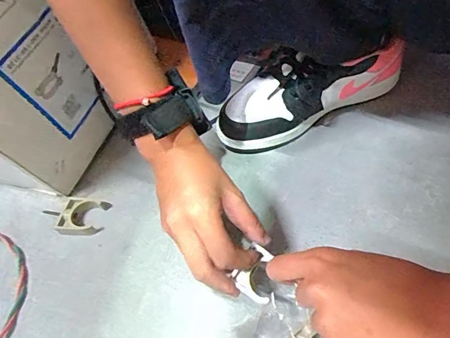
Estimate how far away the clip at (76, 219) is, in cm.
40.2
